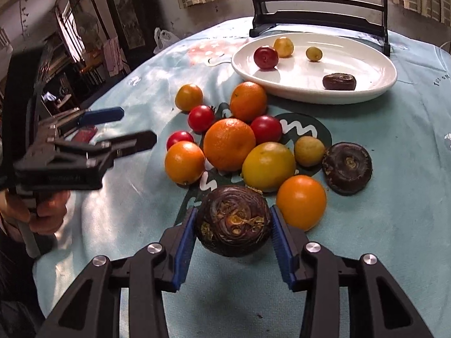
If detections are sorted by top-left-origin y in descending order, which comes first, the yellow-green fruit located at (309, 150) or the dark brown fruit located at (233, 225)?
the dark brown fruit
After rotating the image a quarter turn to the right, would the yellow-green fruit located at (309, 150) sit below or above the dark brown fruit located at (233, 225)?
below
